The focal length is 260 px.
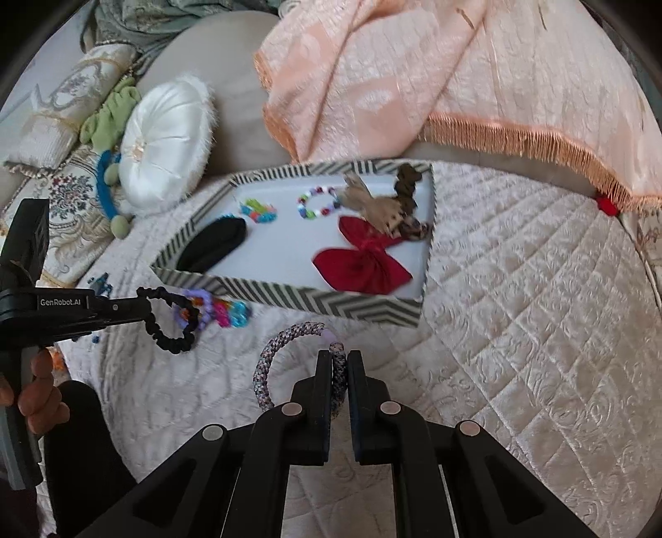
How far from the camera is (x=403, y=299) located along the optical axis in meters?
0.164

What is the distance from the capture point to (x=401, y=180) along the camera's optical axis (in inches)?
10.30

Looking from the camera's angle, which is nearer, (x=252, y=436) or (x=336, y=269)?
(x=252, y=436)

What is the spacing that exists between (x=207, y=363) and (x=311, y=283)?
0.122m

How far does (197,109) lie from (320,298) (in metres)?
0.547

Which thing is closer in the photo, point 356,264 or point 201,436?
point 201,436

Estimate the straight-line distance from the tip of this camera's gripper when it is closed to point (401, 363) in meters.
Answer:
0.066

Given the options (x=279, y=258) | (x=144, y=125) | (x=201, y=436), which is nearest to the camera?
(x=201, y=436)

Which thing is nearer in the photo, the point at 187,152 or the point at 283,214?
the point at 283,214

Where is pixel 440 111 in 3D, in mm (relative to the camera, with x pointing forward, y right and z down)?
(291, 164, -279)

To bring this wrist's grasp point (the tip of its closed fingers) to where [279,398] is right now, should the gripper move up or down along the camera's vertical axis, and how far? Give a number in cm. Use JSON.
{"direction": "down", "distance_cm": 4.0}

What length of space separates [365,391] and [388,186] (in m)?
0.305

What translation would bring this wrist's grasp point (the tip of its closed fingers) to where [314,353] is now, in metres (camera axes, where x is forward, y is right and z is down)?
(0.064, -0.016, 0.009)

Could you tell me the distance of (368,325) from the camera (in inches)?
7.87

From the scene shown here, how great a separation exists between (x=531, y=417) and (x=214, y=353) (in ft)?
0.857

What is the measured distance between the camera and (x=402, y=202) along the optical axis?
258 millimetres

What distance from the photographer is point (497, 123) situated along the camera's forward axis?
10.24 inches

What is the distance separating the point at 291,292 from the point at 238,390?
90mm

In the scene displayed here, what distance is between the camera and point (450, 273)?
0.216 m

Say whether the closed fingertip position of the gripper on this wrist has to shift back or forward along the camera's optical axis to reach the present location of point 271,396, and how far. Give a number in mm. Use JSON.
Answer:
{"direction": "forward", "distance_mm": 45}

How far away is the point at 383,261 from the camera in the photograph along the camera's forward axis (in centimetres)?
21.0

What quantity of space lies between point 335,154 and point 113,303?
42.0 centimetres

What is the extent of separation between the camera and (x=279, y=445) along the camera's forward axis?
0.206ft

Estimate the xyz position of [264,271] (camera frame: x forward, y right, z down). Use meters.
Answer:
(0.265, -0.073, -0.024)

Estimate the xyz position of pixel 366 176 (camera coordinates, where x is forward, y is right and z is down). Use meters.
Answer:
(0.329, 0.046, -0.165)

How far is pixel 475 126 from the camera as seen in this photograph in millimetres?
281

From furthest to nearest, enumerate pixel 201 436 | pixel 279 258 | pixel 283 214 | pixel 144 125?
pixel 144 125
pixel 283 214
pixel 279 258
pixel 201 436
